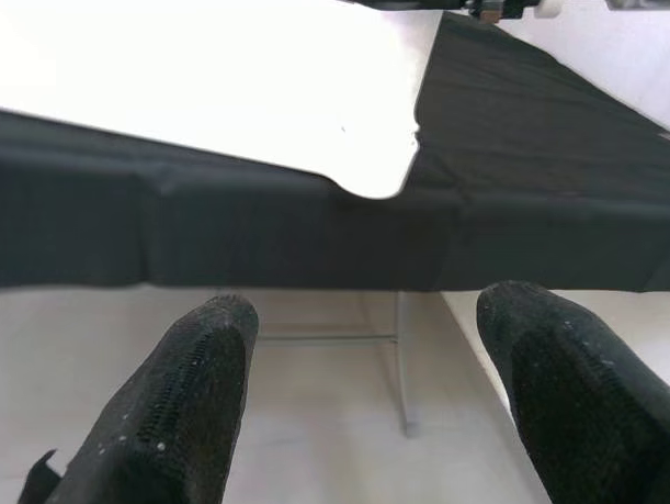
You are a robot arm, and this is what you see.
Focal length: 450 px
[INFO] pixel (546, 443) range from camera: 73 mm.
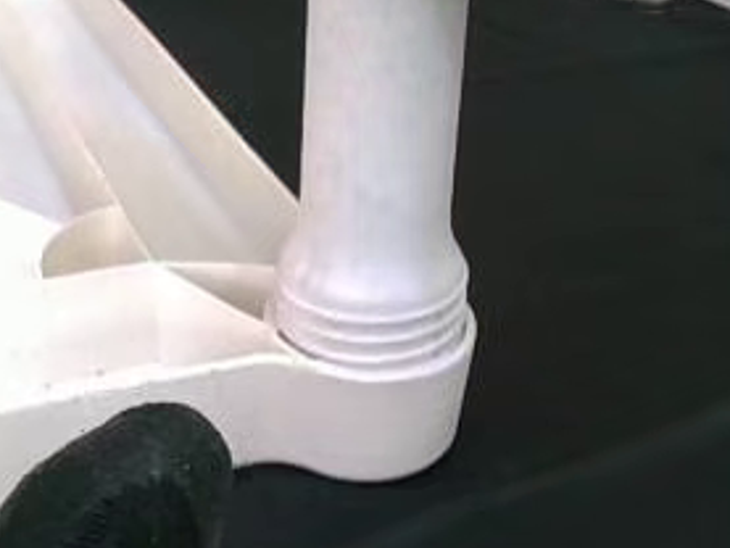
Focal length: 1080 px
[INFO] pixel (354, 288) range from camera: 250 mm.
